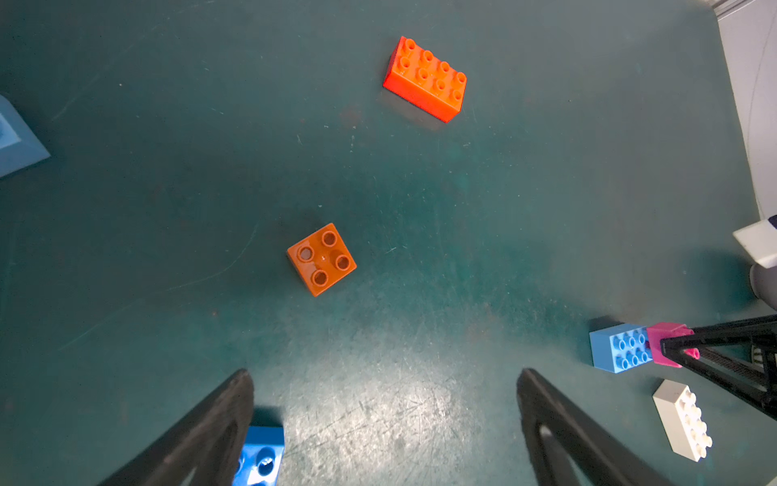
If fog creeps into the image from the bottom edge, which of the small light blue square brick @ (619, 343) or the small orange plastic brick @ (422, 78) is swallowed first? the small light blue square brick
Which way would a fan aimed from the small orange plastic brick @ (422, 78) at the small light blue square brick @ (619, 343) push the air, left or right as seen by the camera? right
Someone told to hand over the right one of the small light blue square brick @ (619, 343) and the small orange plastic brick @ (422, 78), as seen in this photo, gives the small light blue square brick @ (619, 343). Was that wrong? no
In OpenGL-style texture coordinates with v = 0 at the bottom of the image, which has the smaller v, the small light blue square brick @ (619, 343) or the small orange plastic brick @ (422, 78)? the small light blue square brick
